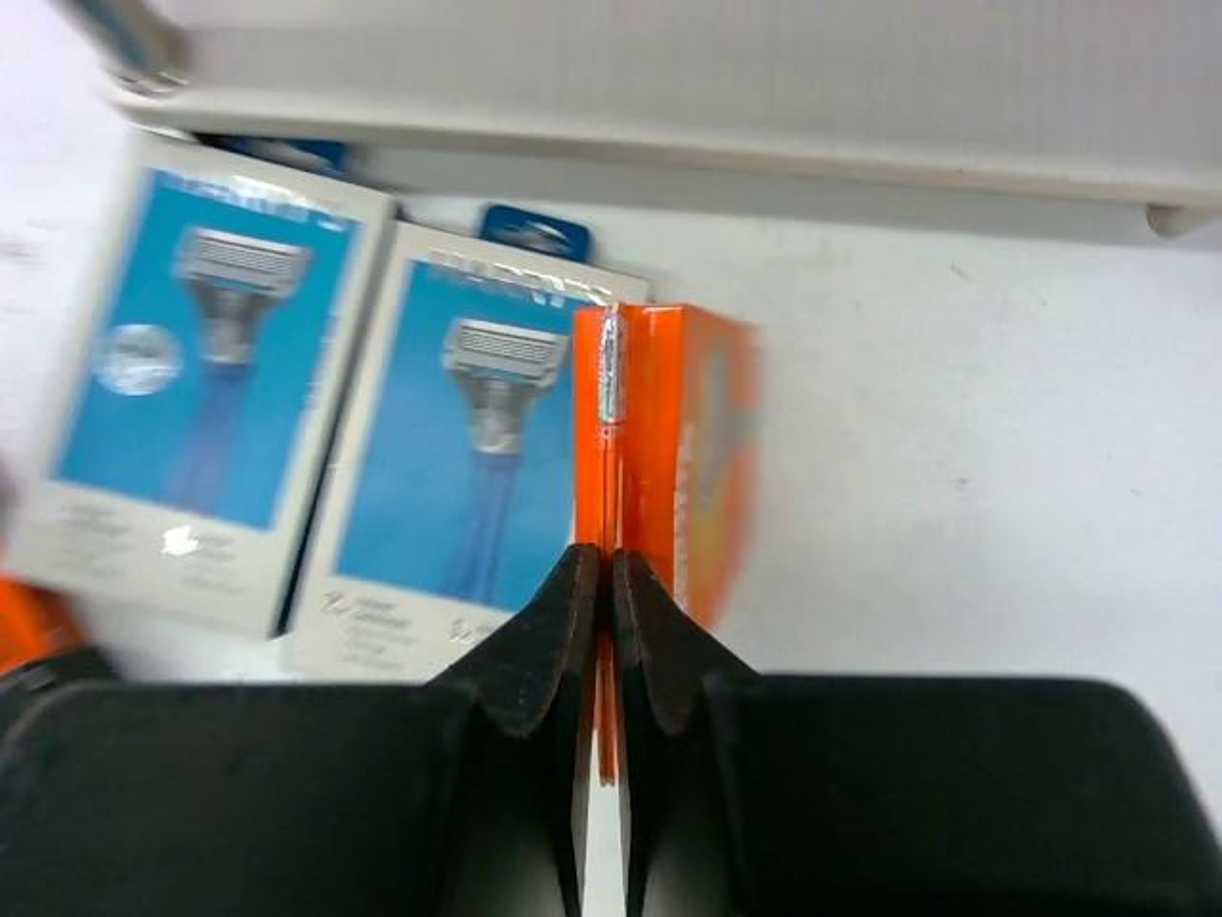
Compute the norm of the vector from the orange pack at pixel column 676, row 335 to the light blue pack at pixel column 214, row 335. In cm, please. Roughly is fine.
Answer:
Around 22 cm.
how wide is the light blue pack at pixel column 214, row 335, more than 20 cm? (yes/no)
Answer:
No.
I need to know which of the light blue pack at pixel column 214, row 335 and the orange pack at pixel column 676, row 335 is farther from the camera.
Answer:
The light blue pack is farther.
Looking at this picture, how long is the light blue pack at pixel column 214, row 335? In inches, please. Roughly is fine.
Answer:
Roughly 7 in at its longest.
